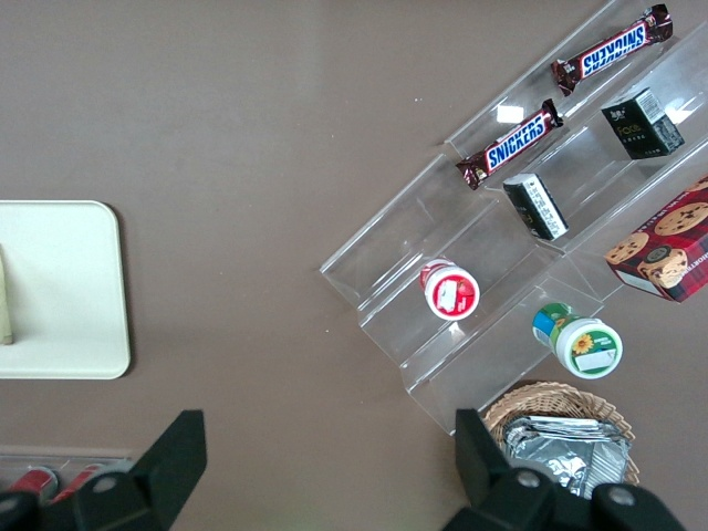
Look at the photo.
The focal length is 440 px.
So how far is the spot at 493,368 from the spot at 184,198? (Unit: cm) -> 46.7cm
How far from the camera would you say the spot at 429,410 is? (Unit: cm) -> 63.3cm
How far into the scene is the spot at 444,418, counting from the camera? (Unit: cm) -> 58.8cm
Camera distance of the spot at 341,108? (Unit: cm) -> 58.1cm
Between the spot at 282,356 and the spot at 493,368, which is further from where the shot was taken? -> the spot at 282,356
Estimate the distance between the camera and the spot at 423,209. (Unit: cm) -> 60.0cm
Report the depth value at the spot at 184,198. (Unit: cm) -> 60.6cm
